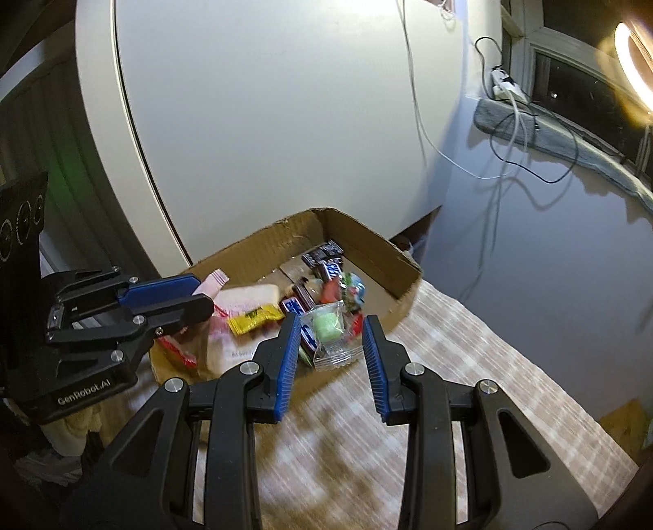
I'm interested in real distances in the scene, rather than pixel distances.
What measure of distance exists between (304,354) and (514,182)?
58.2 centimetres

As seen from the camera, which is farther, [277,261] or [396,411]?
[277,261]

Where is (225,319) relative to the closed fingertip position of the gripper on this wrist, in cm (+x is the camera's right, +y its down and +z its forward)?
(-9.5, 2.0, 8.2)

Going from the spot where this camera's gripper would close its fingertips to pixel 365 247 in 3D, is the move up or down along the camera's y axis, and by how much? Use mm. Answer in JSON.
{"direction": "up", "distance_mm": 48}

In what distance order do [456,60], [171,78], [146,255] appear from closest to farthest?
1. [171,78]
2. [146,255]
3. [456,60]

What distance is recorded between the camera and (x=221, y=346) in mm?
204

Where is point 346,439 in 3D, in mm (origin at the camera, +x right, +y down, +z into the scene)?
(16, 160, 176)

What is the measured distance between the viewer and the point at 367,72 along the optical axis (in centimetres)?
28.2

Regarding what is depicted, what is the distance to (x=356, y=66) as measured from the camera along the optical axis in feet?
0.870

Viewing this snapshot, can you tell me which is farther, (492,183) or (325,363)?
(492,183)

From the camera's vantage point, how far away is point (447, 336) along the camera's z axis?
241 millimetres

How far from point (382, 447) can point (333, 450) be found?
4.3cm

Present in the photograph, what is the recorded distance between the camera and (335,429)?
184 mm

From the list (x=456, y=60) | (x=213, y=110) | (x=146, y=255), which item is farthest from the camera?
(x=456, y=60)

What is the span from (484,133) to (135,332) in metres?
0.671

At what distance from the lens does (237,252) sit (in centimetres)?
28.0

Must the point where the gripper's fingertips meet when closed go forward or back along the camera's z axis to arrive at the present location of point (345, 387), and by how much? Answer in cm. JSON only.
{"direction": "forward", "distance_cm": 8.4}

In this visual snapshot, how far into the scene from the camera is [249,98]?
21.7 cm

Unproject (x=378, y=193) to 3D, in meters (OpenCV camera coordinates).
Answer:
(0.095, -0.118, 0.452)

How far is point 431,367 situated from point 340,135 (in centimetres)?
31.3

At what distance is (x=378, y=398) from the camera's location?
75 mm

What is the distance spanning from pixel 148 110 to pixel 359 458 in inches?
14.33

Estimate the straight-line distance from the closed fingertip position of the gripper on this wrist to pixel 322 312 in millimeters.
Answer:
8

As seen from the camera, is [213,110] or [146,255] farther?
[146,255]

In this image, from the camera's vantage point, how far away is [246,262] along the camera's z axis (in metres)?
0.292

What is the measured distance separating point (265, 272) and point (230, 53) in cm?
26.4

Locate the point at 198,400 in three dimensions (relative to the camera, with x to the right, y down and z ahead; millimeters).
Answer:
(-42, 47, 64)
